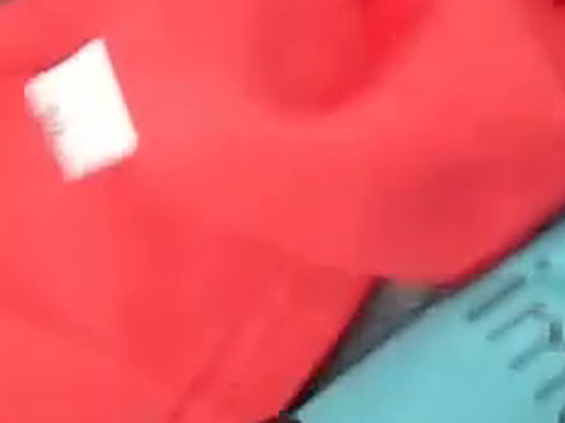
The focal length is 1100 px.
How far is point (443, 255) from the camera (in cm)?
19.5
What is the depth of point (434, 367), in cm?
19.9
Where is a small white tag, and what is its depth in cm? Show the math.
Location: (77, 103)
Edges: (60, 63), (110, 164)
Span in pixels = √((110 - 60)² + (164 - 63)²) = 113 px
Real span ≈ 1.9 cm
Distance from the camera = focal length · real span / span in pixels = 1100 · 1.9 / 113 = 18.5 cm
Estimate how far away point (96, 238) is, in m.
0.205
